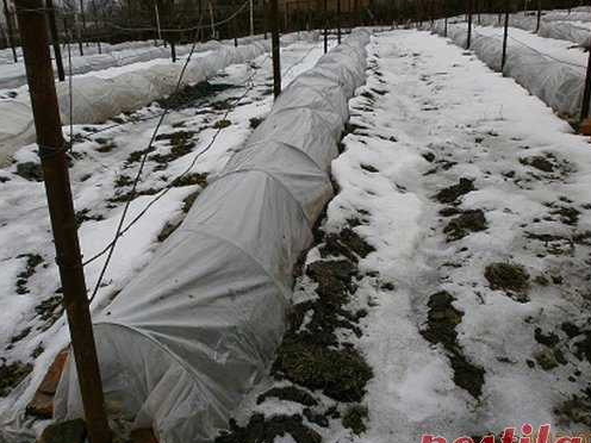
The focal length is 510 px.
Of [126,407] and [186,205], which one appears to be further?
[186,205]

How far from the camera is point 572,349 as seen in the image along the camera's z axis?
3.51 m

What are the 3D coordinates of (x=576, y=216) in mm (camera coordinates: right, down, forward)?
(2863, -54, 5120)

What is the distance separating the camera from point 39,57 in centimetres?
216

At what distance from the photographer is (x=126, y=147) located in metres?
9.75

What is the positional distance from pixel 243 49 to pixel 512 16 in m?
17.3

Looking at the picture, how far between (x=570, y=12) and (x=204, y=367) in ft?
98.2

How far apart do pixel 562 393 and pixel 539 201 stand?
288 centimetres

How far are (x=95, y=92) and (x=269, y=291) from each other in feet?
29.7

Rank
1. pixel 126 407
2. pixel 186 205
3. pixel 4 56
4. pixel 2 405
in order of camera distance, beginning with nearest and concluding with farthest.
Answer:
1. pixel 126 407
2. pixel 2 405
3. pixel 186 205
4. pixel 4 56

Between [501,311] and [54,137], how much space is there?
326cm

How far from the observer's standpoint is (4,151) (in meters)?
8.13

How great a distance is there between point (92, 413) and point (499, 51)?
13.7 meters

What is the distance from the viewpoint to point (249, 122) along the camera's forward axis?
9.64 meters

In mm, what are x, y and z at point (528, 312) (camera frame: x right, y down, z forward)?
(1774, 695, 3826)

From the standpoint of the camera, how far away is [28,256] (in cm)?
567

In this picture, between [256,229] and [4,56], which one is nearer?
[256,229]

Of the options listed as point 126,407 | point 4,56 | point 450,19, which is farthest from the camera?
point 450,19

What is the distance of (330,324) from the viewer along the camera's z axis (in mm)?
3884

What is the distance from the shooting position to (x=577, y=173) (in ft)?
20.3

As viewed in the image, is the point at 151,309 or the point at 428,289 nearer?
the point at 151,309

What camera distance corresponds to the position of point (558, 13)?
27.9m

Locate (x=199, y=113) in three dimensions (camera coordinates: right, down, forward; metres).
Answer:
(-2.19, -2.46, 11.87)
